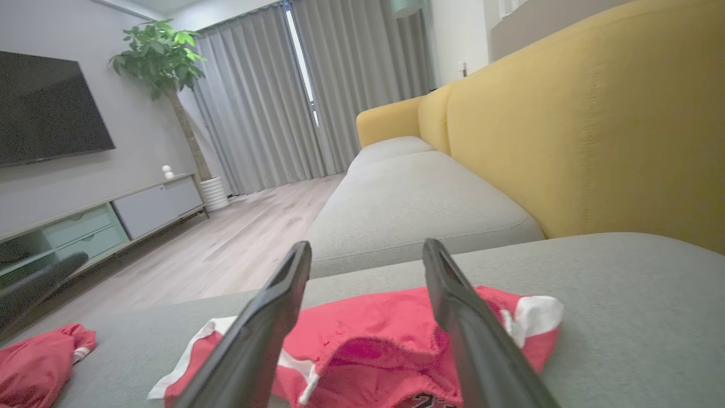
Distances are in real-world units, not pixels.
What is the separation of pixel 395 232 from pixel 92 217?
2230mm

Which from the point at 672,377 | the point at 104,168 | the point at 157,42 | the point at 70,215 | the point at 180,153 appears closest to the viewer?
the point at 672,377

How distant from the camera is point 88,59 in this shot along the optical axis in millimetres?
2238

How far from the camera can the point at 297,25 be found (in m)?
3.17

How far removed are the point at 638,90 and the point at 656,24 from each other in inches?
3.86

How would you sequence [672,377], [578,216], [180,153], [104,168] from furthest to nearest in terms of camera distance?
[180,153]
[104,168]
[578,216]
[672,377]

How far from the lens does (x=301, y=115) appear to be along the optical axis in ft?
11.55

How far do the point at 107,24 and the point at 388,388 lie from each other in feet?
12.75

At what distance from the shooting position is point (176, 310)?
0.46 metres

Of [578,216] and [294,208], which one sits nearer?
[578,216]

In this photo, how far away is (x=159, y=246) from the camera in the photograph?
2358 mm

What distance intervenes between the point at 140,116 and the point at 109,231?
1.45m

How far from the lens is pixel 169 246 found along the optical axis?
2.28m

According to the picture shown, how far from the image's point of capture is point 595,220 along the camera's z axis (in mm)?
491

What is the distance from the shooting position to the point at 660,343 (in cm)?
21.1

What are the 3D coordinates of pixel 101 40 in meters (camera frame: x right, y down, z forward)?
(-2.369, -1.693, 2.391)

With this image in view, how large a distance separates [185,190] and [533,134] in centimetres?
292.6

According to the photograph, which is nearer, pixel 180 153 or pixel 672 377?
pixel 672 377

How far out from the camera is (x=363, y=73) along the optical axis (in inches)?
129.65

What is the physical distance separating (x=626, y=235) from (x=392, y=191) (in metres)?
0.55

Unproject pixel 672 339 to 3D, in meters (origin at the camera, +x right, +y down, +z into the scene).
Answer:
(0.248, 0.090, 0.210)

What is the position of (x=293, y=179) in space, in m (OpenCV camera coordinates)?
(-0.942, -0.647, 3.802)
